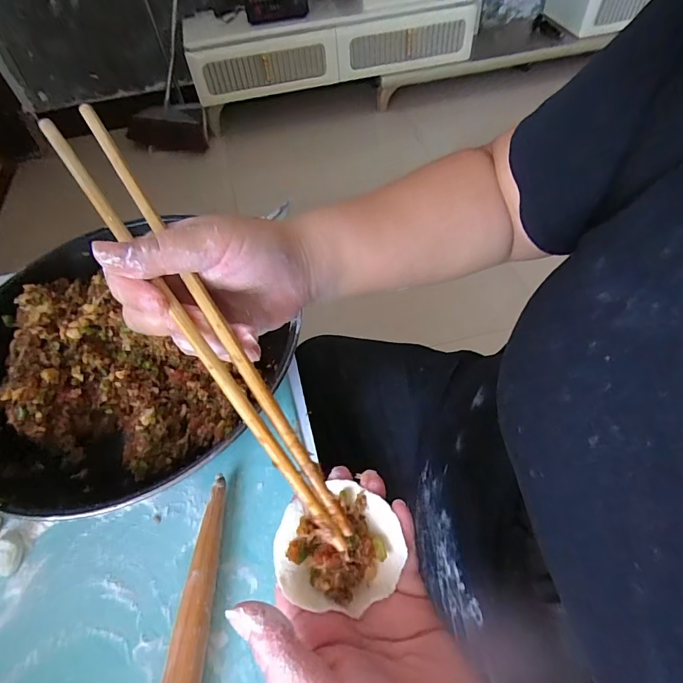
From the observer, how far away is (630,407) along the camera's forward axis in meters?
0.16

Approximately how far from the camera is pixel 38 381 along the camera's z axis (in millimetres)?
375

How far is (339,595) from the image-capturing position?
19.0 centimetres

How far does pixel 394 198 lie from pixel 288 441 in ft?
0.62

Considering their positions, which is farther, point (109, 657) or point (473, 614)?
point (109, 657)

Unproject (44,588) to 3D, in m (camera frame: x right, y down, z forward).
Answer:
(-0.238, 0.198, 0.340)

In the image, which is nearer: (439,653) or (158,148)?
(439,653)

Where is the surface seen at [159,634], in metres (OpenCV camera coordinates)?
(-0.135, 0.217, 0.313)

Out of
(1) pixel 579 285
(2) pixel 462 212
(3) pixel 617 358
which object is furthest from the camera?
(2) pixel 462 212

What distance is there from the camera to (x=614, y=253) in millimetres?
191

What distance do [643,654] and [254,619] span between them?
0.14 m

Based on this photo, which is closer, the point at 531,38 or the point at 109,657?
the point at 109,657

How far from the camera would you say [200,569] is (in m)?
0.32

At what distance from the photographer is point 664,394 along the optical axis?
6.12 inches

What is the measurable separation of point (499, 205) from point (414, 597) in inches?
10.28

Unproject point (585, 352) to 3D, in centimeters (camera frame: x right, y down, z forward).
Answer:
(10.5, 0.5, 18.3)

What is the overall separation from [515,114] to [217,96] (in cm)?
133.0

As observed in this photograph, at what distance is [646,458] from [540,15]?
240.5cm

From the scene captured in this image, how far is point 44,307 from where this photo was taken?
0.42 meters

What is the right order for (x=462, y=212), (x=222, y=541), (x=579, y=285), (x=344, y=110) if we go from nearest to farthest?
(x=579, y=285)
(x=462, y=212)
(x=222, y=541)
(x=344, y=110)

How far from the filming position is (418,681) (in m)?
0.17

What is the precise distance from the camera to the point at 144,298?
0.20 meters

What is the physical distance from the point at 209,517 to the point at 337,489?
0.18m
